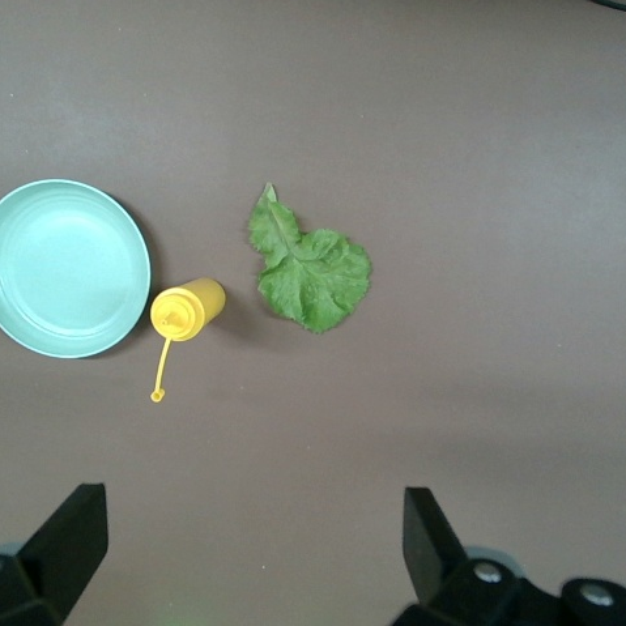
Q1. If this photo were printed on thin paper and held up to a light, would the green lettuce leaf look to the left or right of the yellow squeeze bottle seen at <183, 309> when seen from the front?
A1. Right.

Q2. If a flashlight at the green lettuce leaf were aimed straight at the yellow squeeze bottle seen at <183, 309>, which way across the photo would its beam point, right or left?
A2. Left.

